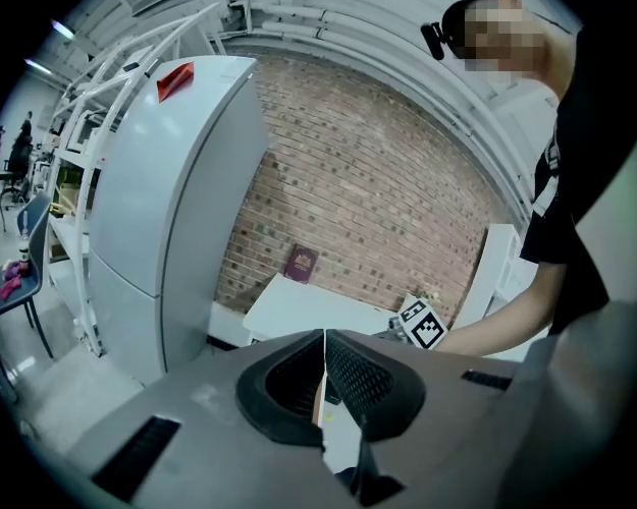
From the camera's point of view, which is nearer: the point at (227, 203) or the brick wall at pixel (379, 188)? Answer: The point at (227, 203).
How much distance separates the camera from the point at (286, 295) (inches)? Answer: Around 28.4 in.
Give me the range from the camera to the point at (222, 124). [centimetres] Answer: Around 37.0 cm.
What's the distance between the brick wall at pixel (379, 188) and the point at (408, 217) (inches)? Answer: Around 12.1 in.
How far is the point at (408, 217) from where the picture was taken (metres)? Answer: Around 1.034 m.
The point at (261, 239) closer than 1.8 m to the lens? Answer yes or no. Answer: Yes.
